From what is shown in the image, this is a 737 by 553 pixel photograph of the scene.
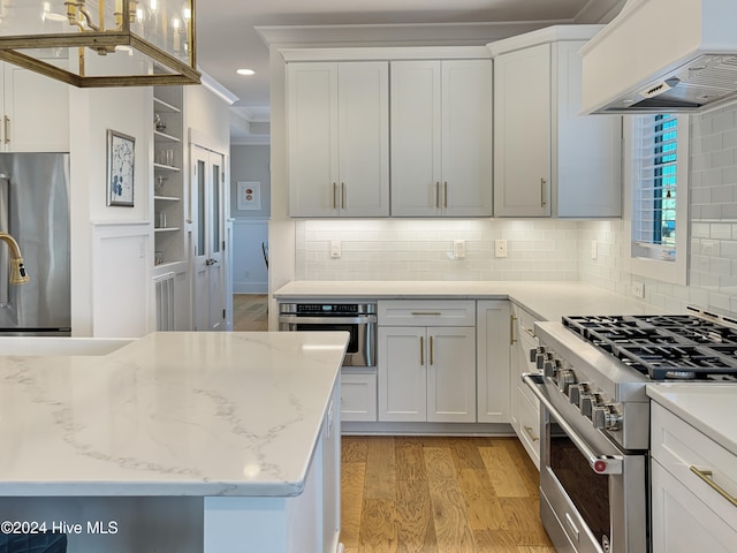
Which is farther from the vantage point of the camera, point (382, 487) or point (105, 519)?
point (382, 487)

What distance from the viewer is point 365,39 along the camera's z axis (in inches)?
177

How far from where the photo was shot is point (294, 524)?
1.32m

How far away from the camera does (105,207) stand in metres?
4.09

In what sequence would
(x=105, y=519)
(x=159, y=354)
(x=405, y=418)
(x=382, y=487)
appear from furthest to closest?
1. (x=405, y=418)
2. (x=382, y=487)
3. (x=159, y=354)
4. (x=105, y=519)

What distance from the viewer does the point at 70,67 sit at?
3904 millimetres

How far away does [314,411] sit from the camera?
144 centimetres

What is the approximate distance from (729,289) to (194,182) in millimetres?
4827

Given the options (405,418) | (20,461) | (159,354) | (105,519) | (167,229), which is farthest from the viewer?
(167,229)

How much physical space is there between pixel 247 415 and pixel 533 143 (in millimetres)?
3015

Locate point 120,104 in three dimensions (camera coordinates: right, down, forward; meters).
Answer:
(-1.63, -1.13, 4.31)

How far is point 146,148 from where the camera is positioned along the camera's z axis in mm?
4840

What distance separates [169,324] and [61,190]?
196cm

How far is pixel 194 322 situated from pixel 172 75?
444 cm

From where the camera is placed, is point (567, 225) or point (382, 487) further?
point (567, 225)

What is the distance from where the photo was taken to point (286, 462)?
1.15 metres

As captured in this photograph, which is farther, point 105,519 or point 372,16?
point 372,16

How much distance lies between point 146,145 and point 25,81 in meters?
1.00

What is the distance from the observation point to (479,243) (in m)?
4.50

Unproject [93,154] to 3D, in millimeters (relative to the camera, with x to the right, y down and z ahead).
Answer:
(-1633, -722, 3908)

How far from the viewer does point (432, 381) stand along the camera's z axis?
3959 mm

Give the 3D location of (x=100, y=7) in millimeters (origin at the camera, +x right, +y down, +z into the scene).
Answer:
(-690, -693, 1694)

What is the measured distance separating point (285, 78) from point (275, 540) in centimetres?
378
